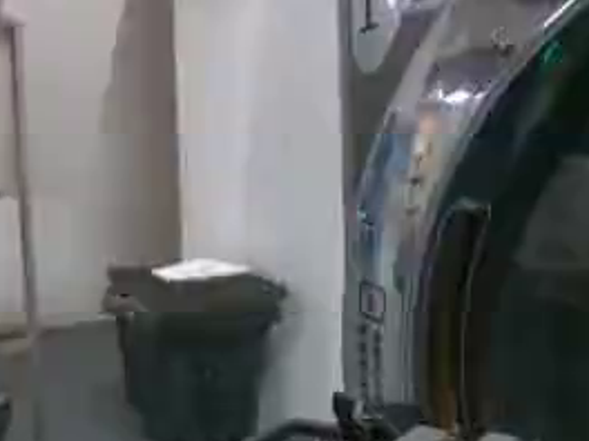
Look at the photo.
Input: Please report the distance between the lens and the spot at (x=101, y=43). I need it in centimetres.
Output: Around 168.1 cm.
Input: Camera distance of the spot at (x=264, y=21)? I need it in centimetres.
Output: Depth: 187.7 cm.
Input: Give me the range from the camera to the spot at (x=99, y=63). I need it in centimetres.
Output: I'd say 168.7 cm.
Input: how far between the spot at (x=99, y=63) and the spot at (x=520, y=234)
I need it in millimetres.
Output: Straight line: 1405 mm.
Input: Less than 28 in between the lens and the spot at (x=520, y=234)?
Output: yes
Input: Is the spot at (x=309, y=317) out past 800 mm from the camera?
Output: yes
